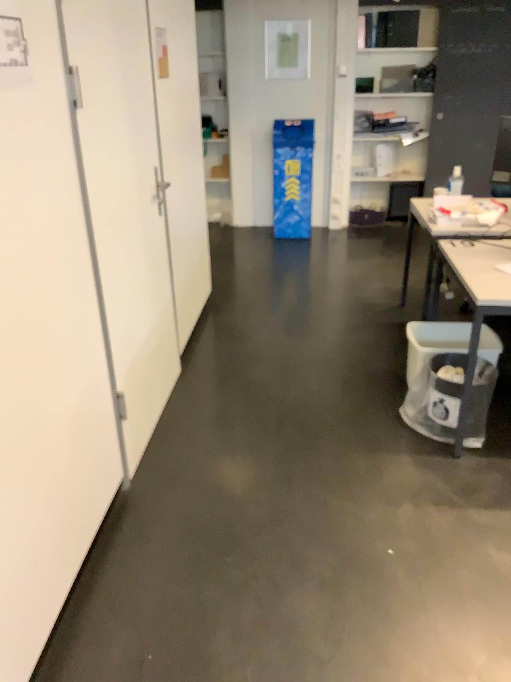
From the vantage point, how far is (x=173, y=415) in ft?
9.30

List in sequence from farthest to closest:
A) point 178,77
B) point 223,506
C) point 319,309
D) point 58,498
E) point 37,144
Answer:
point 319,309, point 178,77, point 223,506, point 58,498, point 37,144

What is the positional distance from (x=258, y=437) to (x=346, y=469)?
448mm

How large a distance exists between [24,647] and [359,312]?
9.72 ft

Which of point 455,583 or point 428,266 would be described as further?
point 428,266

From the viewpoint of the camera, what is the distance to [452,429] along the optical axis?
8.30ft

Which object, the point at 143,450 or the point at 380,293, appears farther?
the point at 380,293

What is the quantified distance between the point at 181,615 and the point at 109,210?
4.59 ft

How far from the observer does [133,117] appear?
94.4 inches

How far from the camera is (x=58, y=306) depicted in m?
1.69

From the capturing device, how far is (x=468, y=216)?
325 centimetres

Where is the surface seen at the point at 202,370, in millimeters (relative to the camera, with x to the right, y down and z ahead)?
(-295, 208, 3254)

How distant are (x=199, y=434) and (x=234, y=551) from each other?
0.75m

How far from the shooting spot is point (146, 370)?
8.58ft

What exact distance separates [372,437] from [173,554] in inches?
42.1

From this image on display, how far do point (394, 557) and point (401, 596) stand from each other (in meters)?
0.17

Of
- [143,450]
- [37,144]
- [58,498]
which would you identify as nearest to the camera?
[37,144]

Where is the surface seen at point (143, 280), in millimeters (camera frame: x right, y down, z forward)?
(-492, -239, 2557)

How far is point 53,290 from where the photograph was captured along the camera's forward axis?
165 centimetres

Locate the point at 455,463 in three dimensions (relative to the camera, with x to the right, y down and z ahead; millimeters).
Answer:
(847, 548, 2426)

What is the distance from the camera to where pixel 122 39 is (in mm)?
2229

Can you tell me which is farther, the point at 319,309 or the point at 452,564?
the point at 319,309

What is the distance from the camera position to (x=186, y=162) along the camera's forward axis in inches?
136
